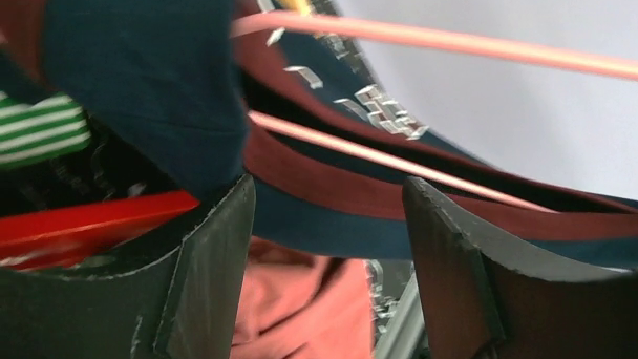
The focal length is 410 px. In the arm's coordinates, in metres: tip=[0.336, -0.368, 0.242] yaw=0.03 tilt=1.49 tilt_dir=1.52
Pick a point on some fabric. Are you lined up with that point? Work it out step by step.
Fabric: pixel (330, 204)
Where the gripper would land if lowered straight down: (288, 206)
Gap right in the picture ≈ 0.014 m
Gap up in the picture ≈ 0.003 m
Picture right, in the arm's axes = (cos(yaw), sin(yaw)) = (cos(0.03), sin(0.03)) = (1.000, 0.030)
Picture up, in the arm's axes = (-sin(yaw), cos(yaw)) = (-0.030, 1.000)
Move = gap right × picture right + gap up × picture up = 0.014 × (1.000, 0.030) + 0.003 × (-0.030, 1.000) = (0.014, 0.003) m
Target = tip + move = (0.336, -0.368) + (0.014, 0.003) = (0.350, -0.365) m
Length of the move = √(0.014² + 0.003²) = 0.014 m
Lined up (within 0.02 m)? 0.014 < 0.02, so yes
